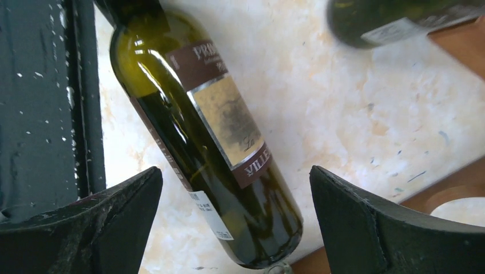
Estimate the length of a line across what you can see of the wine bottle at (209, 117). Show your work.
Real size ≈ 6.7 cm
Edge pixels: (159, 147), (242, 98)
Apparent size = sqrt((242 - 159)^2 + (147 - 98)^2) = 96 px
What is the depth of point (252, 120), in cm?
18.5
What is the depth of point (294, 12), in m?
0.232
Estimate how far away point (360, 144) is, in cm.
26.3
